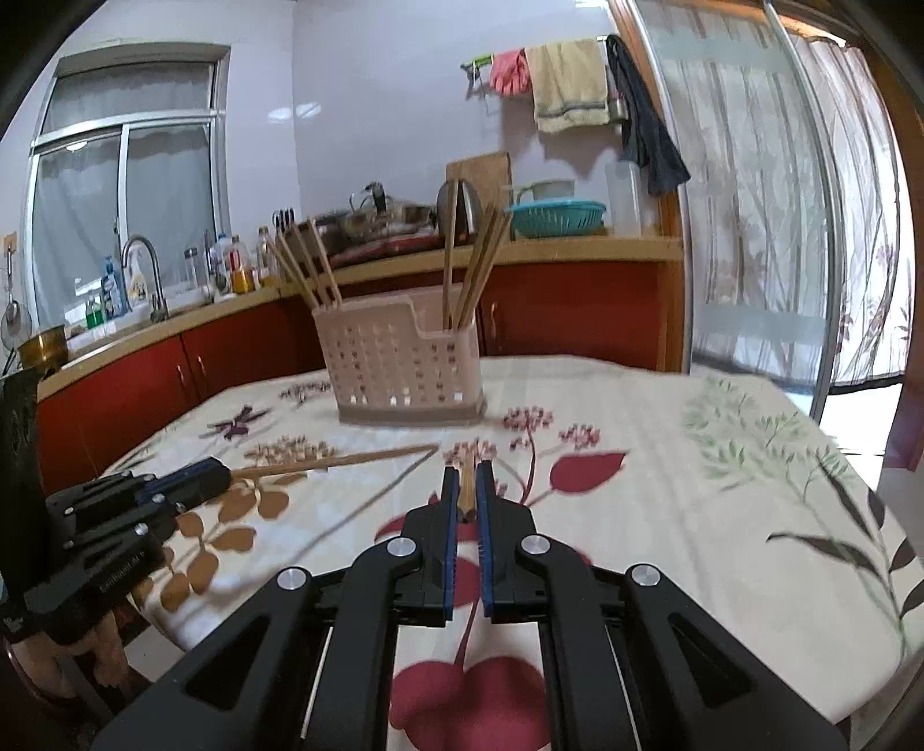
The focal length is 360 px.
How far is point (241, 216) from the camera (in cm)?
130.4
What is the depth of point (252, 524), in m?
0.255
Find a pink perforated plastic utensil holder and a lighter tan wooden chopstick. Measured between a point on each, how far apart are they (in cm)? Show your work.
Pink perforated plastic utensil holder: pixel (396, 368), depth ≈ 37.5 cm
Lighter tan wooden chopstick: pixel (354, 460), depth ≈ 34.5 cm
Difference across the image ≈ 10.2 cm
Depth difference = 37.5 − 34.5 = 3.0 cm
Total distance = √(difference across the image² + depth difference²) = √(10.2² + 3.0²) = 10.6 cm
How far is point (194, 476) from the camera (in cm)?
14.2
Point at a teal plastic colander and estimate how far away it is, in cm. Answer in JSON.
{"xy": [553, 217], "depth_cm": 83.9}
